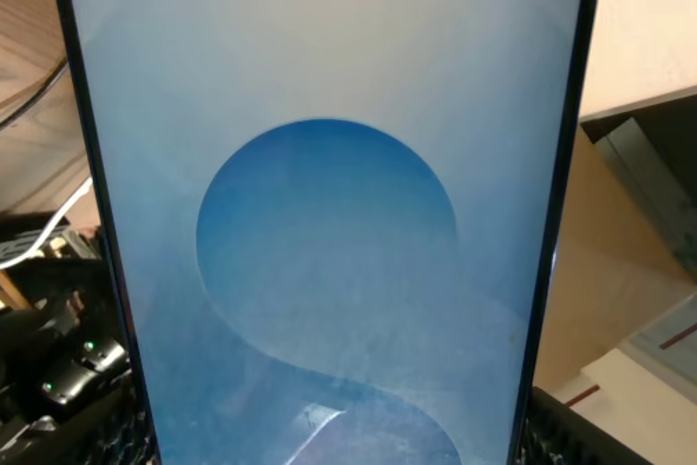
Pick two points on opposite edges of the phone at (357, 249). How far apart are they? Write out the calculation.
True span: about 7.6 cm
Opposite edges: (108, 249), (553, 249)
Apparent span = 553 - 108 = 445 px
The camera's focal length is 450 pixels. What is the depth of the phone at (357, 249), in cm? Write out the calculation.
Depth = focal length * true span / apparent span = 450 * 7.6 / 445 = 7.7 cm
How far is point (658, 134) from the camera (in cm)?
77.6
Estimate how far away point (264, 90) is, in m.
0.068
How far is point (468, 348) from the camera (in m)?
0.081
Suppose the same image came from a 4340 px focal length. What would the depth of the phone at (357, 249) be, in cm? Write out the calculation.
Depth = focal length * true span / apparent span = 4340 * 7.6 / 445 = 74.1 cm
